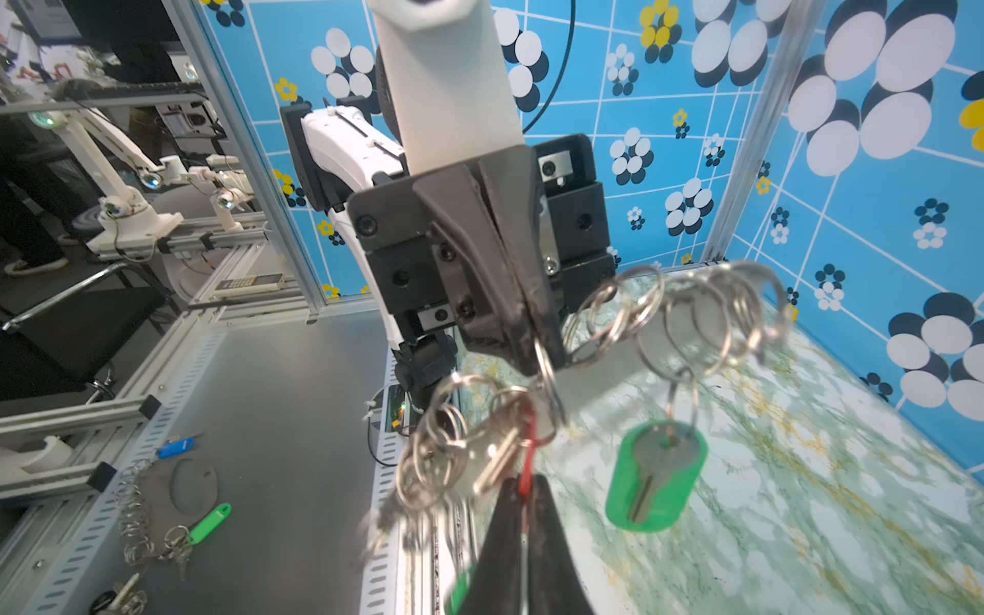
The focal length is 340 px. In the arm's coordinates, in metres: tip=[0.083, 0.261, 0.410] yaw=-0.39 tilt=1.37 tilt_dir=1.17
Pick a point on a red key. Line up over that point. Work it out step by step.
Red key: pixel (527, 465)
Where the gripper would land: below the picture
Offset right in the picture ≈ 0.003 m
Offset up in the picture ≈ 0.003 m
Picture right, in the arm's axes = (cos(yaw), sin(yaw)) = (cos(-0.39), sin(-0.39)) = (0.925, -0.380)
Picture up, in the arm's axes = (-sin(yaw), cos(yaw)) = (0.380, 0.925)
Move = offset right × picture right + offset up × picture up = 0.003 × (0.925, -0.380) + 0.003 × (0.380, 0.925) = (0.004, 0.002) m
New position = tip + move = (0.083, 0.261) + (0.004, 0.002) = (0.087, 0.263) m
Distance to move = √(0.004² + 0.002²) = 0.004 m
Lined up already (within 0.02 m)? 0.004 < 0.02, so yes
